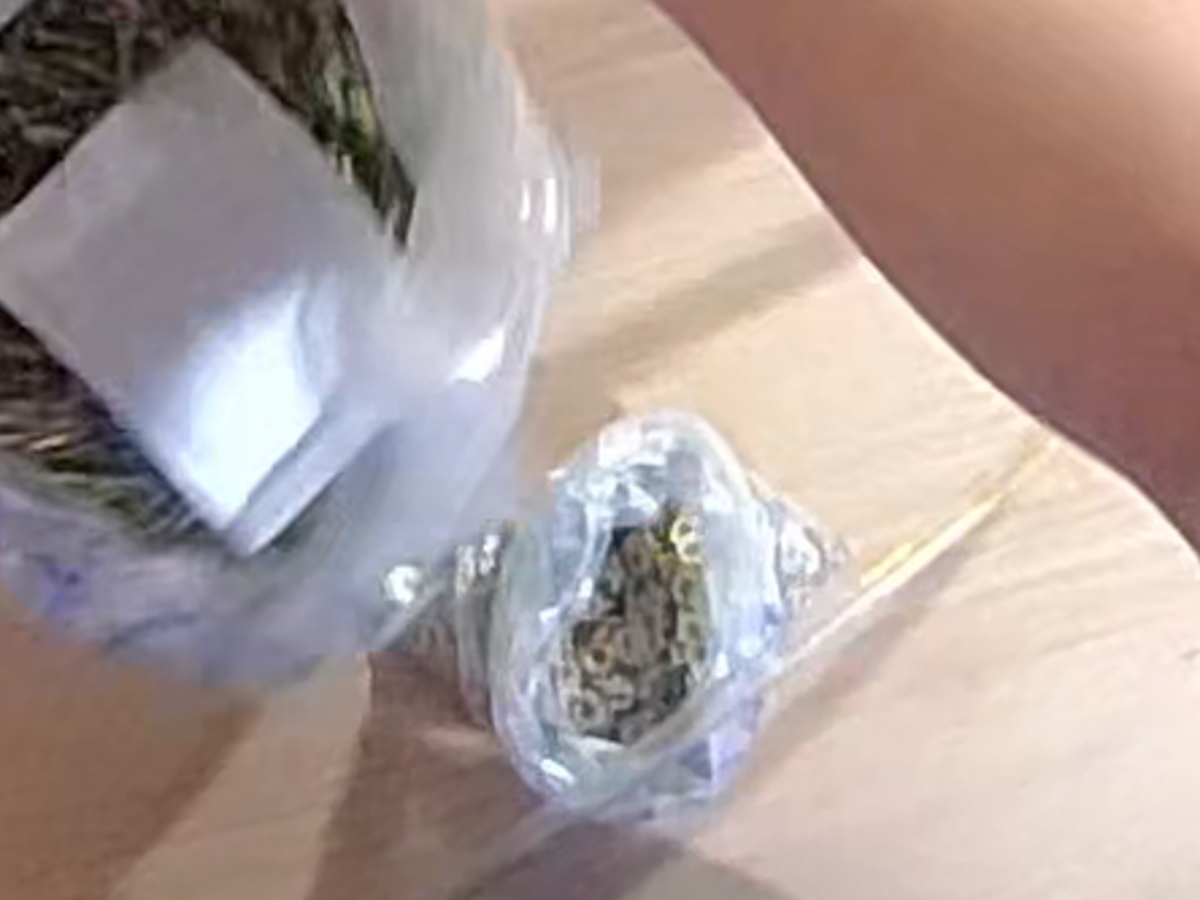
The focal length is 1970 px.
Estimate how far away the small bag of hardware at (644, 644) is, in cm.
57.8
